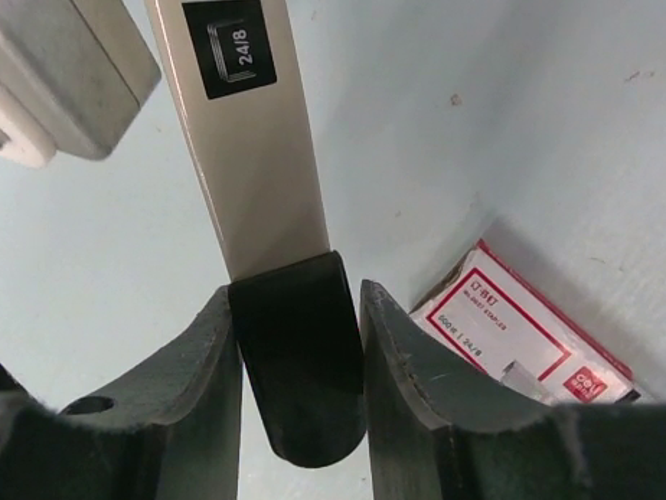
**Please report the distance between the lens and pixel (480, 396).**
75 mm

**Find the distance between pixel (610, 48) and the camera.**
182 mm

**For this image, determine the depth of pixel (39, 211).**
280 mm

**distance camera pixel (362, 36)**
209 mm

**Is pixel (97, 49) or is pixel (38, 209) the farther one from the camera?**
pixel (38, 209)

